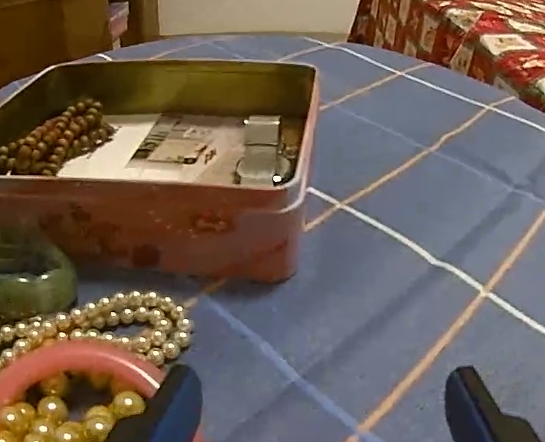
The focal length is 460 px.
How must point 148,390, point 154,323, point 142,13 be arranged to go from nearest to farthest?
point 148,390 < point 154,323 < point 142,13

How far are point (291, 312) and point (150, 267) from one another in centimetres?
6.8

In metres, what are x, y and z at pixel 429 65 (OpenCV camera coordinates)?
(0.150, -0.155, 0.412)

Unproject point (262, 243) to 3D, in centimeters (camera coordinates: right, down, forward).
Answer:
(-0.4, 0.9, 18.8)

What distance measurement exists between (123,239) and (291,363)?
0.300ft

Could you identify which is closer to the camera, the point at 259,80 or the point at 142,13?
the point at 259,80

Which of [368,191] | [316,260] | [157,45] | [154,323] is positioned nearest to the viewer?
[154,323]

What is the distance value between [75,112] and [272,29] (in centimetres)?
218.3

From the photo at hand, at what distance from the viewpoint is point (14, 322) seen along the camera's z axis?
16.7 cm

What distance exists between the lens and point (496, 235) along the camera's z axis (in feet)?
0.730

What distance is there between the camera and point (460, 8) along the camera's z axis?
77.7 cm

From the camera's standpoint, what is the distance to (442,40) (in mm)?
805

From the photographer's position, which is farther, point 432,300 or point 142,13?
point 142,13

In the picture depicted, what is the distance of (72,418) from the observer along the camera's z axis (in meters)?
0.141

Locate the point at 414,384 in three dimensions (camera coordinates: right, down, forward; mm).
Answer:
(52, 61, 156)

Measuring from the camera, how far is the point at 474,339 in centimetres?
17.1

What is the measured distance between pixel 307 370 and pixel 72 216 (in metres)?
0.122

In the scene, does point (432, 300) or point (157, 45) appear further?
point (157, 45)

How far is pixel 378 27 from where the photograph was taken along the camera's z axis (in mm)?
1292

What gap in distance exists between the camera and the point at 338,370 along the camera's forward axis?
0.164 meters

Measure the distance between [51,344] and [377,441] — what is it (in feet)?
0.385

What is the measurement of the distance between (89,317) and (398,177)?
189 millimetres

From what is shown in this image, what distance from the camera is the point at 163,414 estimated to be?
0.091 metres
